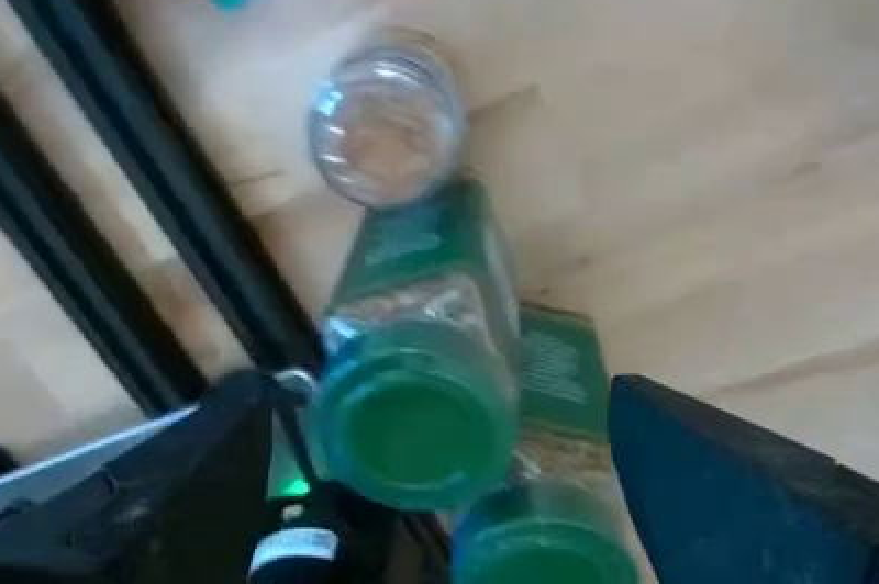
<question>Does a 9 cm opening suffice to grasp the small jar at column 387, row 121 across its width?
(A) Yes (B) No</question>
<answer>A</answer>
<question>The green-lidded spice jar at column 416, row 420 or the small jar at column 387, row 121: which one is nearer the camera?
(A) the green-lidded spice jar (B) the small jar</question>
<answer>A</answer>
<question>What distance separates the green lid at column 543, row 563 from the camera?
(A) 32.2 cm (B) 8.4 cm (C) 16.4 cm</question>
<answer>C</answer>
